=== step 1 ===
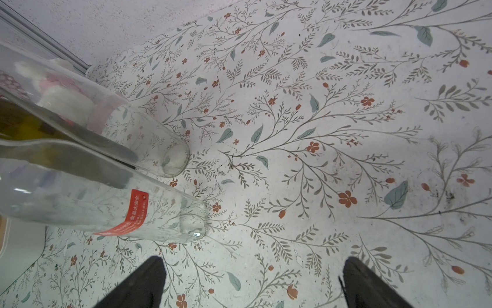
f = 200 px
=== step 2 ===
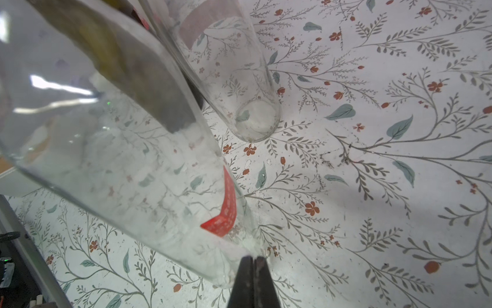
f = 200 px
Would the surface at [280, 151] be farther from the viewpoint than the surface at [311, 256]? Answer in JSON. {"value": true}
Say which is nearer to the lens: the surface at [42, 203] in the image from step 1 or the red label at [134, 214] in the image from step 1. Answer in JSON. {"value": "surface at [42, 203] in the image from step 1"}
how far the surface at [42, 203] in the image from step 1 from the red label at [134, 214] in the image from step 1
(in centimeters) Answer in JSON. {"value_cm": 6.5}
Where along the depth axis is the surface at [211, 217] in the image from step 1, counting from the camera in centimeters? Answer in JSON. {"value_cm": 30.0}
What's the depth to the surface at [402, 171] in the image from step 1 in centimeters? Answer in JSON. {"value_cm": 21.5}
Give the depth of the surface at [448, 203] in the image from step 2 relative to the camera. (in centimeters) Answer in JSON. {"value_cm": 16.7}
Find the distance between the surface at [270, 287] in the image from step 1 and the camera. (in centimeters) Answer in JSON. {"value_cm": 23.0}
